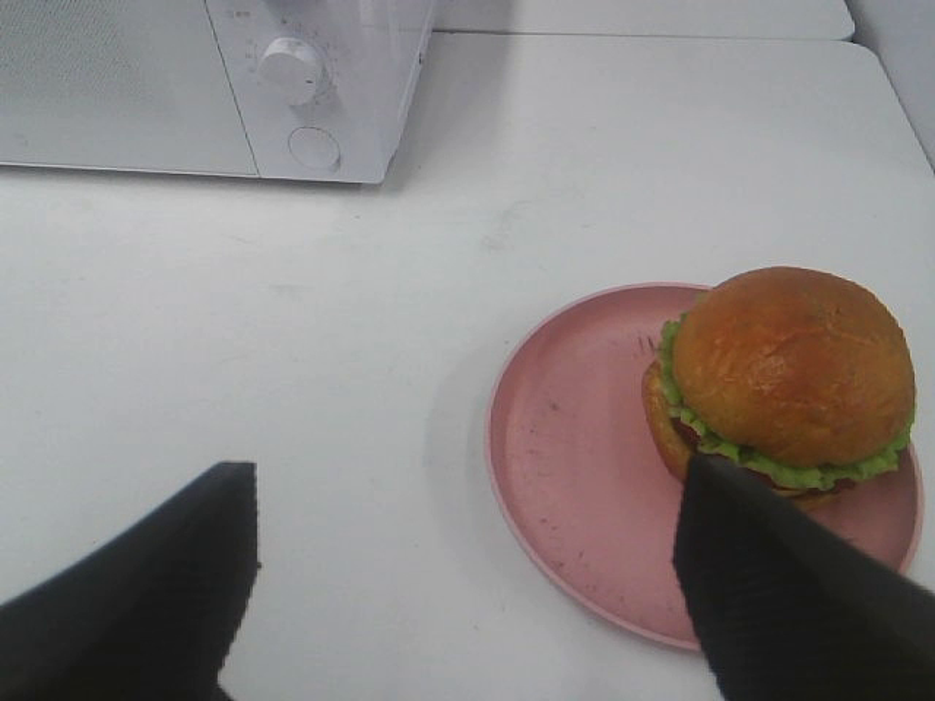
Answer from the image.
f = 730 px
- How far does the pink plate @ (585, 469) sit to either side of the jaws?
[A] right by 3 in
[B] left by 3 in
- A
